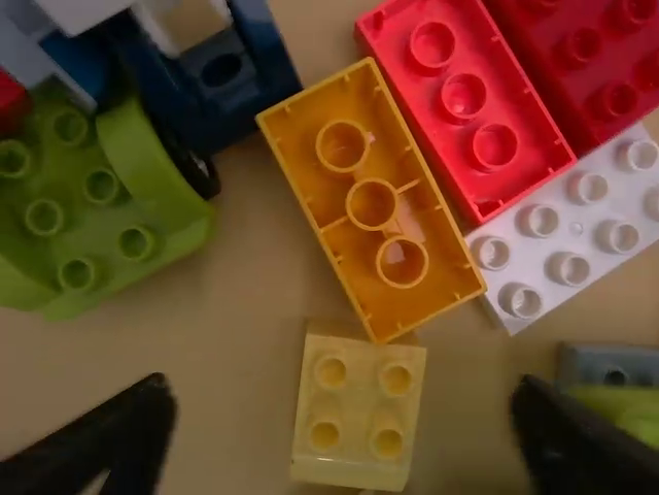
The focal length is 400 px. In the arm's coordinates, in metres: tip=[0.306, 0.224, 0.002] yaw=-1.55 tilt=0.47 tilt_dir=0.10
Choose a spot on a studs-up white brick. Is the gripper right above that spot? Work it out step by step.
Studs-up white brick: pixel (587, 232)
Spot straight below the gripper: (341, 384)
Error right in the image ≈ 0.071 m
Error up in the image ≈ 0.041 m
Image right, in the arm's axes = (cos(yaw), sin(yaw)) = (cos(-1.55), sin(-1.55)) = (0.021, -1.000)
Image up, in the arm's axes = (-sin(yaw), cos(yaw)) = (1.000, 0.021)
Move = error right × image right + error up × image up = 0.071 × (0.021, -1.000) + 0.041 × (1.000, 0.021) = (0.042, -0.070) m
New position = tip + move = (0.306, 0.224) + (0.042, -0.070) = (0.348, 0.154) m
Length of the move = √(0.042² + (-0.070)²) = 0.082 m
Lined up (within 0.02 m)? 0.082 ≥ 0.02, so no
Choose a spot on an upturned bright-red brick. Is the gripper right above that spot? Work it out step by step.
Upturned bright-red brick: pixel (445, 87)
Spot straight below the gripper: (341, 384)
Error right in the image ≈ 0.029 m
Error up in the image ≈ 0.080 m
Image right, in the arm's axes = (cos(yaw), sin(yaw)) = (cos(-1.55), sin(-1.55)) = (0.021, -1.000)
Image up, in the arm's axes = (-sin(yaw), cos(yaw)) = (1.000, 0.021)
Move = error right × image right + error up × image up = 0.029 × (0.021, -1.000) + 0.080 × (1.000, 0.021) = (0.081, -0.027) m
New position = tip + move = (0.306, 0.224) + (0.081, -0.027) = (0.387, 0.197) m
Length of the move = √(0.081² + (-0.027)²) = 0.085 m
Lined up (within 0.02 m)? 0.085 ≥ 0.02, so no
